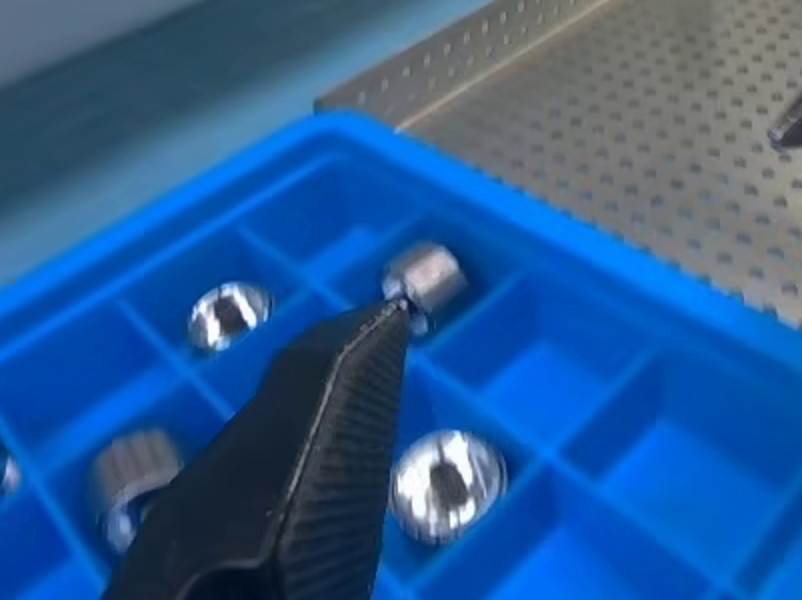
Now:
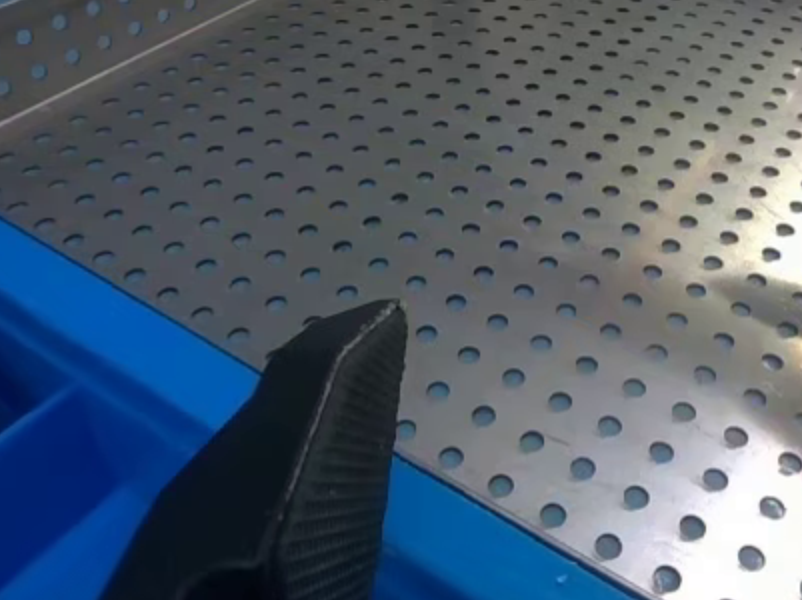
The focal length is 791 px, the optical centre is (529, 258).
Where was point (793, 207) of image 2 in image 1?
out of view
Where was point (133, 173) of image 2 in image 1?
[502, 151]
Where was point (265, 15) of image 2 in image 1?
[574, 34]
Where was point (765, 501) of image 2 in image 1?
out of view
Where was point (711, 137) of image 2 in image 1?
out of view
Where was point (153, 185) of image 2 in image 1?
[517, 158]
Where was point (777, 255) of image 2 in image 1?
out of view
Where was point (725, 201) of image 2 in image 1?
out of view
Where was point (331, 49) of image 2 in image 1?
[627, 58]
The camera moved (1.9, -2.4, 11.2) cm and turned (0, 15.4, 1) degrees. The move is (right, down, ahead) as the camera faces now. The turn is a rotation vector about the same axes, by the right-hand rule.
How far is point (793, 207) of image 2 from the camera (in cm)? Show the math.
Match in image 1: out of view, so can't triangulate
Depth by eye ≈ 28.2 cm
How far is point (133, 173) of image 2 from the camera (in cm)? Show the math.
Match in image 1: (502, 151)
Lens distortion: small
Corrected for the turn = (502, 151) rotated by (0, -15.4, -1) degrees = (280, 148)
Parallax in x = 280 - 133 = 147 px
Pixels from centre = 280 - 529 = -249 px
Depth = (focal length × move right - pixels from centre × move ahead) / parallax = (791 × 1.9 - (-249) × 11.2) / 147 = (1502.9 - (-2788.8)) / 147 = 4291.7 / 147 = 29.2 cm
